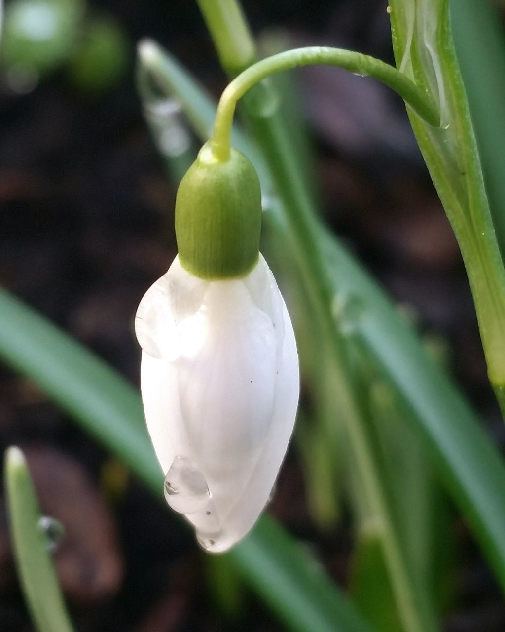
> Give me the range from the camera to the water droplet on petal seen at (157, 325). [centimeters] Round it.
I'd say 8 cm.
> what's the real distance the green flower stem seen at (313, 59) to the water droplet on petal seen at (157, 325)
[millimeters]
About 19 mm.
